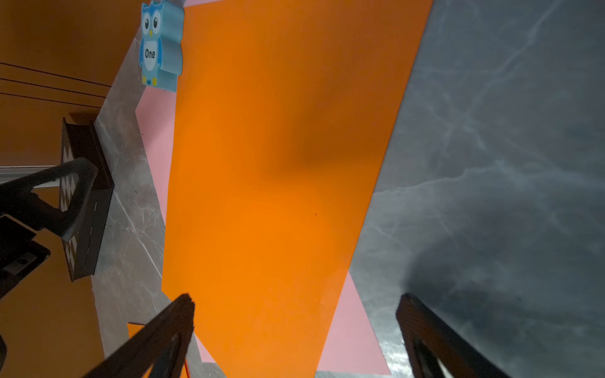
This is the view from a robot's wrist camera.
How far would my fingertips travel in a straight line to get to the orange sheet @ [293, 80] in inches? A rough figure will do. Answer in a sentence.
Distance from the claw tips to the orange sheet @ [293, 80] is estimated at 5 inches.
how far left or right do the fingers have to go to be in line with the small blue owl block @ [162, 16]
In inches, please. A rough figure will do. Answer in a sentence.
Taken left-right from the claw, the small blue owl block @ [162, 16] is located 5 inches left.
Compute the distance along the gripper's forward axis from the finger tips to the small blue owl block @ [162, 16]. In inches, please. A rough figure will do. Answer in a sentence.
Depth-wise, along the approach, the small blue owl block @ [162, 16] lies in front of the fingers by 7 inches.
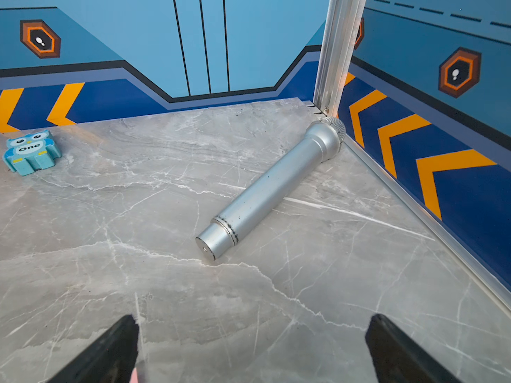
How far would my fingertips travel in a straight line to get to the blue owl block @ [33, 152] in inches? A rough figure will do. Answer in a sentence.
Distance from the claw tips to the blue owl block @ [33, 152] is estimated at 14 inches.
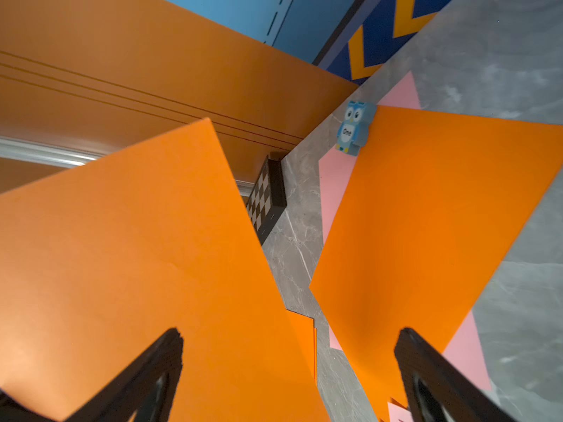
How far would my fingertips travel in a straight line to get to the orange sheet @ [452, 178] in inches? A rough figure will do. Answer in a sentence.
Distance from the claw tips to the orange sheet @ [452, 178] is estimated at 8 inches.
